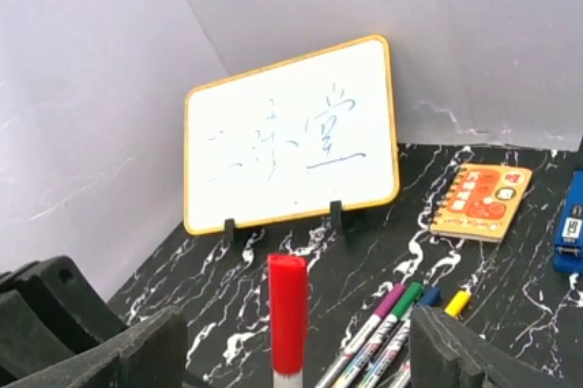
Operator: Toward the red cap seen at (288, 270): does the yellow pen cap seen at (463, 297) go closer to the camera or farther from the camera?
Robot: closer
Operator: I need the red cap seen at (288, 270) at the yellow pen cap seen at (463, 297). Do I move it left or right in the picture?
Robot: right
